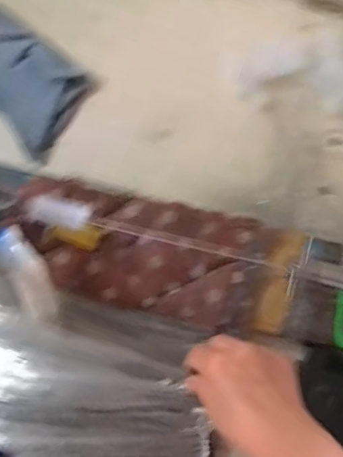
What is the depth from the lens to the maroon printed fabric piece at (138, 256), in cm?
44.3
